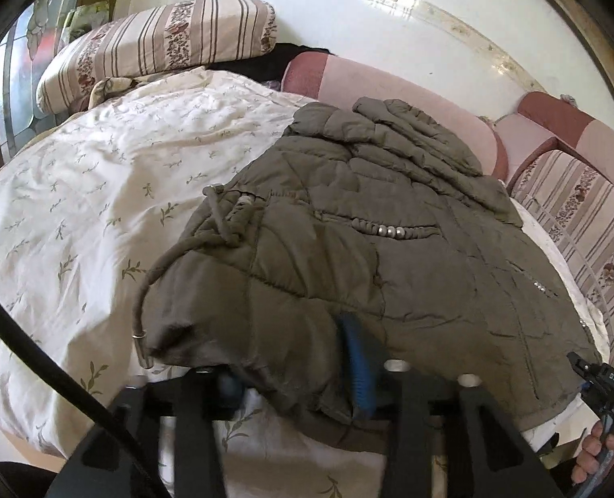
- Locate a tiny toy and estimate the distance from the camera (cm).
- I don't see any tiny toy in this image.
- How far into the scene is the spot at (391, 64), counting from the camera, in cm?
- Along the camera's viewing axis, the spot at (391, 64) is 71.3 centimeters out.
- Report the depth value at the spot at (484, 354). Measure in cm.
- Looking through the camera, the spot at (484, 354) is about 12.3 centimeters away.
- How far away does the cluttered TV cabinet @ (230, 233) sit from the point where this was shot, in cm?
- The camera can't see the cluttered TV cabinet from here.
- Point to a puffy grey-brown quilted jacket.
- (346, 259)
